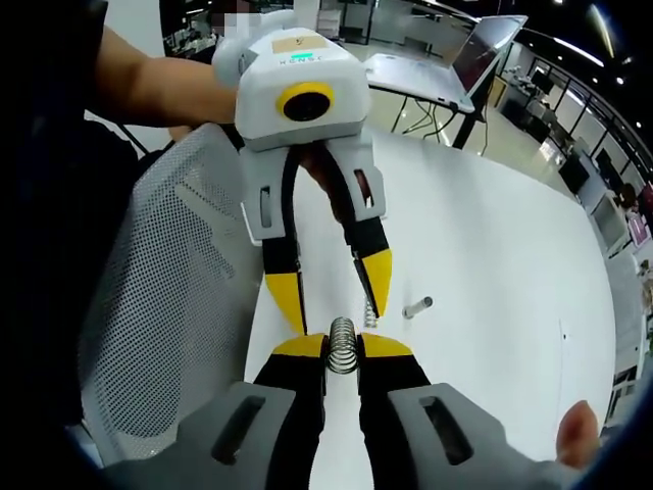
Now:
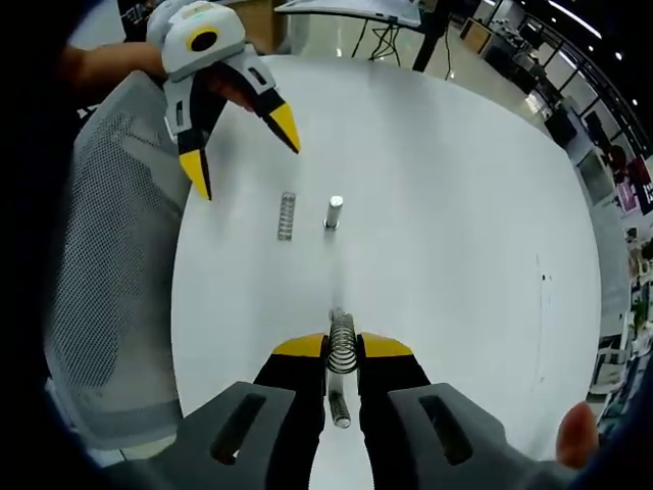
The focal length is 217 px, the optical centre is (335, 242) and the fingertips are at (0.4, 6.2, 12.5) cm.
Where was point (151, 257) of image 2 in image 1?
[222, 329]
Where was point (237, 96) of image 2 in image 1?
[324, 187]
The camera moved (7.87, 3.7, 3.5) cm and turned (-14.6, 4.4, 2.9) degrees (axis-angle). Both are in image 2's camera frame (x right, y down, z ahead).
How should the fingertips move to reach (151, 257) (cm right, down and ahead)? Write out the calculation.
Same point in image 1: (222, 329)
Lens distortion: too large to triangulate
Depth by eye ≈ 20.1 cm
Right of the camera ≈ -23.2 cm
Down from the camera ≈ 1.9 cm
Offset = (right, down, depth) - fingertips = (-23.2, 1.9, 20.1) - (0.4, 6.2, 12.5) = (-23.6, -4.3, 7.6) cm
Is that point where the fingertips would close? no
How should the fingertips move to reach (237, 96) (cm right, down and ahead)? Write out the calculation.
Same point in image 1: (324, 187)
Lens distortion: too large to triangulate
Depth by eye ≈ 17.2 cm
Right of the camera ≈ -10.2 cm
Down from the camera ≈ -15.3 cm
Offset = (right, down, depth) - fingertips = (-10.2, -15.3, 17.2) - (0.4, 6.2, 12.5) = (-10.6, -21.5, 4.7) cm
Is that point where the fingertips would close? no
